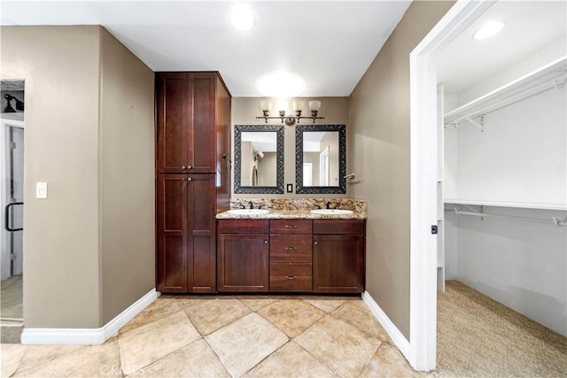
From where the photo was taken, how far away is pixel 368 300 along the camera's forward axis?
80.0 inches

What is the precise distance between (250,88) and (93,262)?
7.50 ft

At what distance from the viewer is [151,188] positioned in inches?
83.5

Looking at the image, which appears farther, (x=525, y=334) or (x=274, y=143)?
(x=274, y=143)

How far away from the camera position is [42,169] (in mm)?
1541

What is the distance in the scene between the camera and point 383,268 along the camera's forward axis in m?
1.76

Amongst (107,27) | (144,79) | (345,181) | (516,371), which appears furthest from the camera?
(345,181)

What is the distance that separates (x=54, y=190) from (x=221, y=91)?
1.70 metres

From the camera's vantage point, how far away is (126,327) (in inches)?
67.7

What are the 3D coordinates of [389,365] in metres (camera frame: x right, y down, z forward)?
(0.68, 1.14, 1.33)

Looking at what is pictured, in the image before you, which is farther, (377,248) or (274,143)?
(274,143)

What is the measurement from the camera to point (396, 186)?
5.08ft

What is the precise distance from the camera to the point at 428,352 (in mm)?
1281

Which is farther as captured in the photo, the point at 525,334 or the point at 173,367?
the point at 525,334

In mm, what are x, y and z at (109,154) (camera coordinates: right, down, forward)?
(-1387, -275, 1638)

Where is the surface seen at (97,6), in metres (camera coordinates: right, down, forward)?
(-1.27, -1.25, 1.40)

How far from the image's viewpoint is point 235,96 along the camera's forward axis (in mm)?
2742

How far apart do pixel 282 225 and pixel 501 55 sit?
2520mm

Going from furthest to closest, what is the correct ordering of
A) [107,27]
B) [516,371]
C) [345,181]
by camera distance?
[345,181], [107,27], [516,371]

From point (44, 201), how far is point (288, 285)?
2.15 meters

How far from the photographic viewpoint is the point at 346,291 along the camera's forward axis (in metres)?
2.14

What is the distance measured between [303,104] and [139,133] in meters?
1.85

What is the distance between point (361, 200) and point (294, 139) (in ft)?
3.87
